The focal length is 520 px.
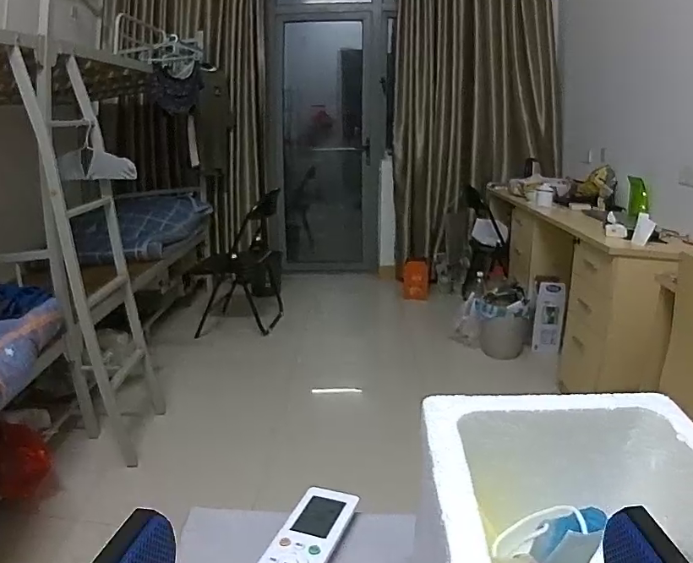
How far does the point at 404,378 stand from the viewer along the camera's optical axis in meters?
2.30

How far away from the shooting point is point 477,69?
3385mm

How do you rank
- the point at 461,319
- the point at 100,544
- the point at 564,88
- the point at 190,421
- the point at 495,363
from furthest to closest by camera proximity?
the point at 564,88
the point at 461,319
the point at 495,363
the point at 190,421
the point at 100,544

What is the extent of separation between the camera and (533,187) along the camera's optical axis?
271.4 cm

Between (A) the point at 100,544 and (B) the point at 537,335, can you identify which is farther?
(B) the point at 537,335

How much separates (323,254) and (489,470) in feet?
12.16

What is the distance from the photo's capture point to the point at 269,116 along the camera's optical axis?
11.863 ft

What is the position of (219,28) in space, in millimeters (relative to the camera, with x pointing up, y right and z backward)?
(1824, -917, -3335)

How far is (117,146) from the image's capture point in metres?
3.55

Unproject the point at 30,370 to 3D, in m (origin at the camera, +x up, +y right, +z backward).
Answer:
(-0.232, -0.972, -1.365)

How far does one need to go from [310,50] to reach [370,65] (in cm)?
45.4

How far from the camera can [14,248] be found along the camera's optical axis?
8.535 ft

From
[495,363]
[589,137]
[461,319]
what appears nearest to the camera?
[495,363]

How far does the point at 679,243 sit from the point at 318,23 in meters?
2.89

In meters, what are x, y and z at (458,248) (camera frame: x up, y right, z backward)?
(0.222, 0.713, -3.297)

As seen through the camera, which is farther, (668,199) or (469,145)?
(469,145)

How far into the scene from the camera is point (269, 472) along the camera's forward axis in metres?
1.64

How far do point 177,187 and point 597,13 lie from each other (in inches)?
120.32

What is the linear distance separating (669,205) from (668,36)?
2.792 ft

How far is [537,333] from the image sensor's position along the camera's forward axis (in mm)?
2479

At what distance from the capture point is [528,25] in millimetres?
3282

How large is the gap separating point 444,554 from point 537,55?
12.555 feet

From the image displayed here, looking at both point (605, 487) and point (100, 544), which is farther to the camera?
point (100, 544)
